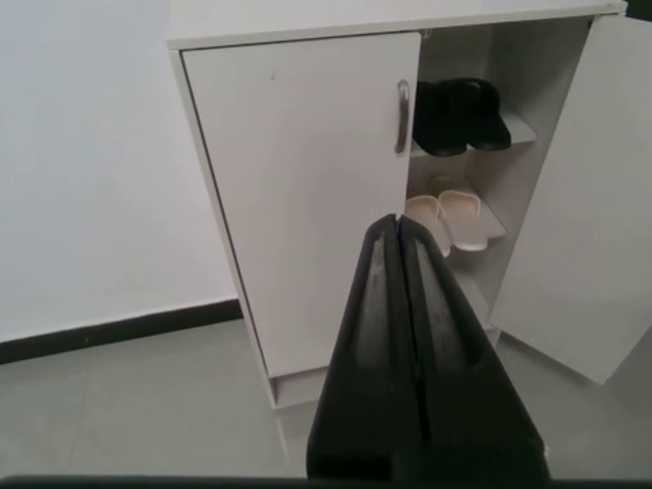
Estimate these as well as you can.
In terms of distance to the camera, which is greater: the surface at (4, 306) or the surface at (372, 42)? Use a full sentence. Between the surface at (4, 306) and the surface at (372, 42), the more distant from the lens is the surface at (4, 306).
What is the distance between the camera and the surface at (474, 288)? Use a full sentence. The z-distance from the camera to the surface at (474, 288) is 0.923 m.
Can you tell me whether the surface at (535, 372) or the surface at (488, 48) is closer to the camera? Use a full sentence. Between the surface at (535, 372) and the surface at (488, 48), the one more in the foreground is the surface at (488, 48).
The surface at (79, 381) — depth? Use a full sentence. In camera coordinates, the surface at (79, 381) has a depth of 0.974 m.
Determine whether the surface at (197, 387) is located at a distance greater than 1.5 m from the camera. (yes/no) no
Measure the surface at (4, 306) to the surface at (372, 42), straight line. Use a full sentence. A string stretched from the surface at (4, 306) to the surface at (372, 42) would measure 0.883 m.
